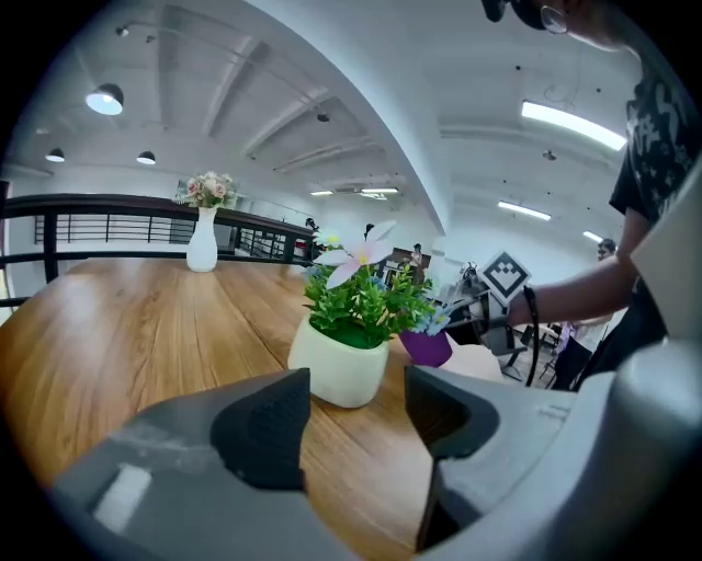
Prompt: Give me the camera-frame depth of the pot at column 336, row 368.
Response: Somewhere near 161 mm.

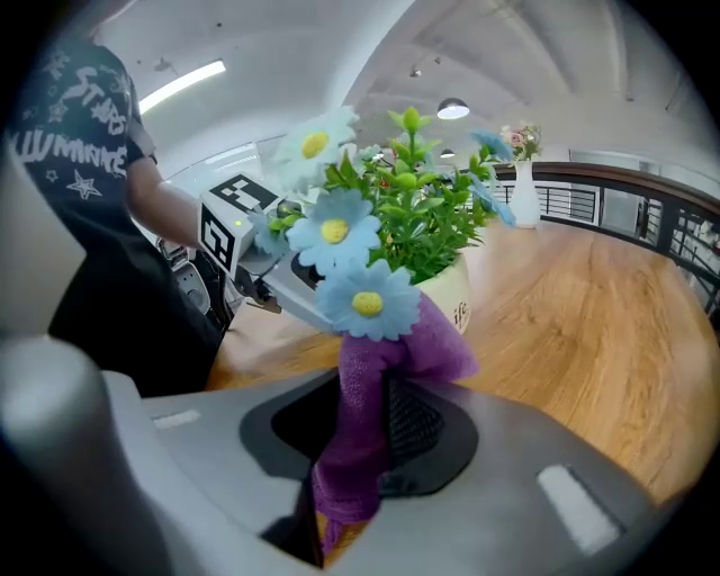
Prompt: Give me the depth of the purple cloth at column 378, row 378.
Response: Somewhere near 95 mm.

